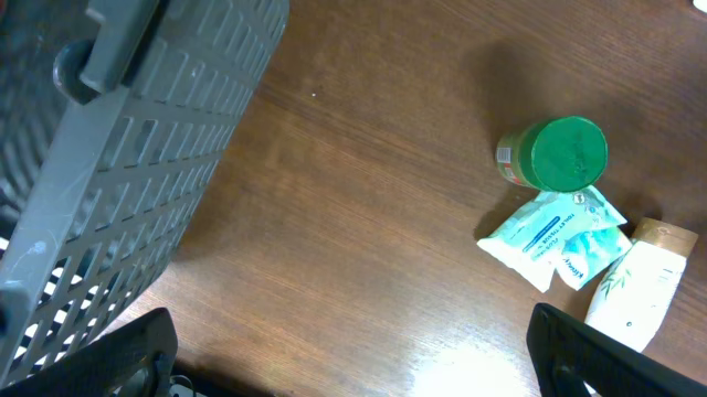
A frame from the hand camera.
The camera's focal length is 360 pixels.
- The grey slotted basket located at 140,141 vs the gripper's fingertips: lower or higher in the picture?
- higher
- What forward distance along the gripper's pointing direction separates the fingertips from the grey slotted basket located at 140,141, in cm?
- 10.6 centimeters
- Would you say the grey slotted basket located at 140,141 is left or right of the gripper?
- left
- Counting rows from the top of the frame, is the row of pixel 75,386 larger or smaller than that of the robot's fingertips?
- larger
